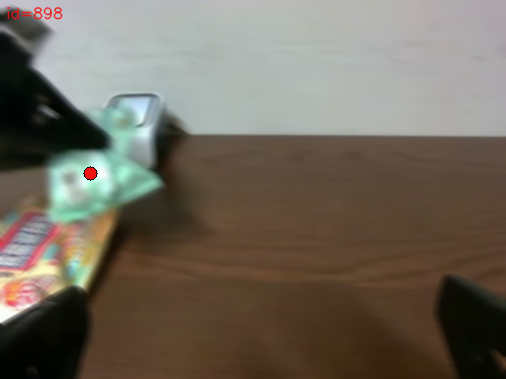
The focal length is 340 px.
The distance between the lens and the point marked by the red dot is 28 centimetres.
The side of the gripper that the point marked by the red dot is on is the left.
